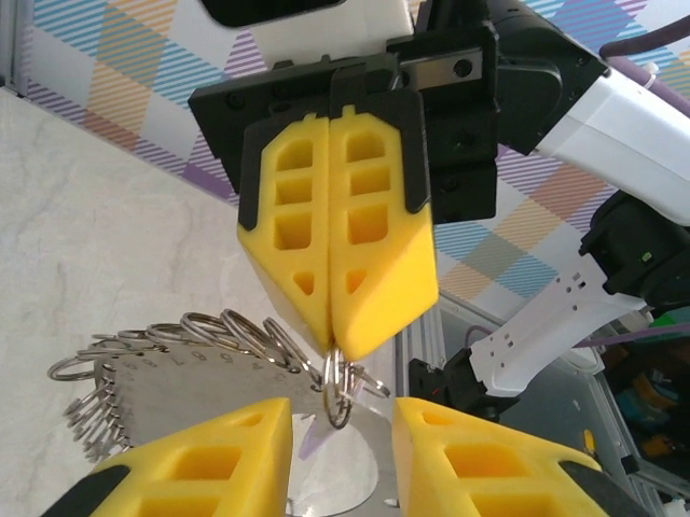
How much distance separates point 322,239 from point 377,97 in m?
0.045

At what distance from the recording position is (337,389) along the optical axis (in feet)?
0.332

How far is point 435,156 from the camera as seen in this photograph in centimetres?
15.0

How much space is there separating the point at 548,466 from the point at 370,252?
5.4cm

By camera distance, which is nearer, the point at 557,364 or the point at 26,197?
the point at 26,197

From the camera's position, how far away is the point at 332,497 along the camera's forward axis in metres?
0.464

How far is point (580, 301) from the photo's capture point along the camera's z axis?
16.34 inches

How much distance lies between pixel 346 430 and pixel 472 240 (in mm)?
431

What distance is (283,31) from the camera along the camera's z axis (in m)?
0.135

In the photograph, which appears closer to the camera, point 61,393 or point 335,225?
point 335,225

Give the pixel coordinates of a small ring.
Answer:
(337, 388)

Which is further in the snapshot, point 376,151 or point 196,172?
point 196,172

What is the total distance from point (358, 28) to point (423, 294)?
0.088 metres

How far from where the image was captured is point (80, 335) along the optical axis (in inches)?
17.21

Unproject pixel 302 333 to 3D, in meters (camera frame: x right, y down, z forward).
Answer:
(-0.009, 0.018, 0.106)

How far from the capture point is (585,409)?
33.42 inches

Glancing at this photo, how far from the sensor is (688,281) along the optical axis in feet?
1.109

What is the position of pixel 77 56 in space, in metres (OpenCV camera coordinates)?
(-0.397, -0.309, 0.635)
